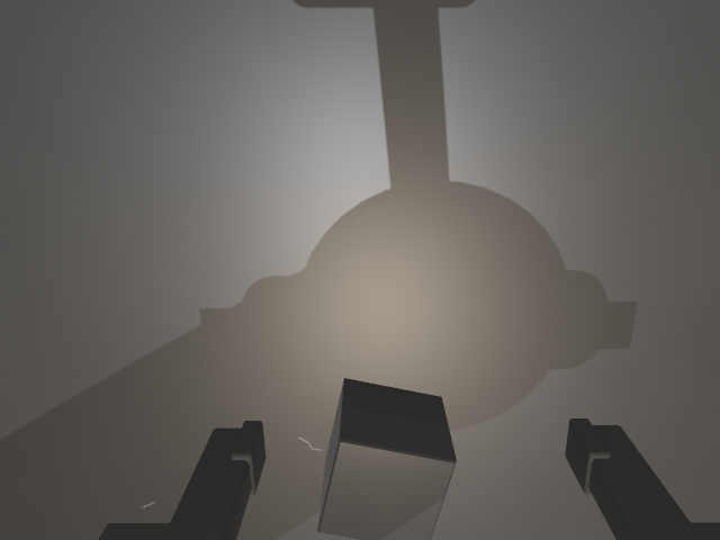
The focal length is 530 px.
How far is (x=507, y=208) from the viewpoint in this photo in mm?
192

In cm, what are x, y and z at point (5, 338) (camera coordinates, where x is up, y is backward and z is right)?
(-2.7, -21.2, -14.1)

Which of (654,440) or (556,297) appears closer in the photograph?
(556,297)

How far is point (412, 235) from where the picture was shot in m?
0.20

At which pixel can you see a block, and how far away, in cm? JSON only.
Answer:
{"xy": [386, 464], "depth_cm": 18.0}

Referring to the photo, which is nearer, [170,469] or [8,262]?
[8,262]

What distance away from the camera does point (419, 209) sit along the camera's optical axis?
19.2 cm

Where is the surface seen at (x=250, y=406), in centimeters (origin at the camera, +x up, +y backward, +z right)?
(-5.7, -22.0, -4.5)

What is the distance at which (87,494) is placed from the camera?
23.7 cm

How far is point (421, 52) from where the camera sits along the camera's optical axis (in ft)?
0.57

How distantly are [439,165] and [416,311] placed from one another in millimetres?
56

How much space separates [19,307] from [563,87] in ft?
0.71

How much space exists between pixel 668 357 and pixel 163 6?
224mm

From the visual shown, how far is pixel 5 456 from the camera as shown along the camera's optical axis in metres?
0.23

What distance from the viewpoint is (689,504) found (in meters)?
0.23

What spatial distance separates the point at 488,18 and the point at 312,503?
20.6 cm

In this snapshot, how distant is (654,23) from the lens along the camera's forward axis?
0.17m

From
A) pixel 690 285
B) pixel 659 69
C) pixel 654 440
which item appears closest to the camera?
pixel 659 69
